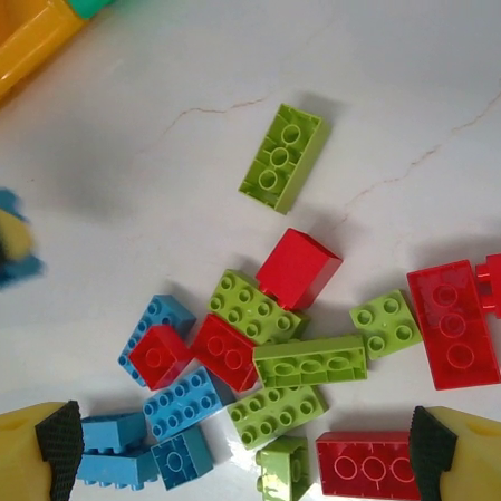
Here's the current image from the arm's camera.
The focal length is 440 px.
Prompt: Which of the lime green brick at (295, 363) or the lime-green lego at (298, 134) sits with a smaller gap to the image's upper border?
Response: the lime-green lego

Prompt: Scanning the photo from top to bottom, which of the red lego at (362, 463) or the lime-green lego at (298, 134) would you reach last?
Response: the red lego

